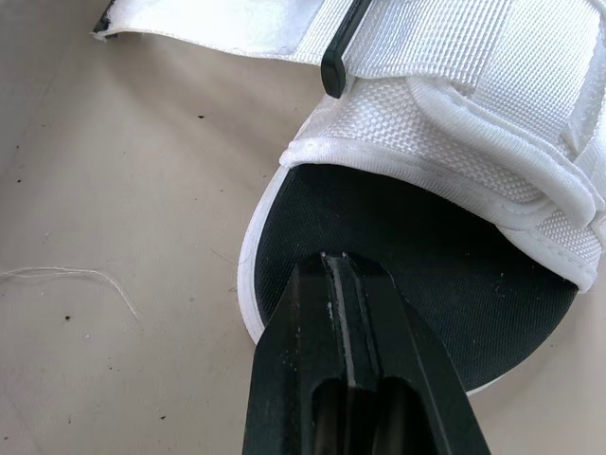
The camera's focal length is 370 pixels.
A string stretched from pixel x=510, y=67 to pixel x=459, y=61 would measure 0.4in.
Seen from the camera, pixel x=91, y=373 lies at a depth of 3.6in.
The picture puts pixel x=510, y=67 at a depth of 2.9in.
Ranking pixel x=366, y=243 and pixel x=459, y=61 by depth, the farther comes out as pixel x=366, y=243.
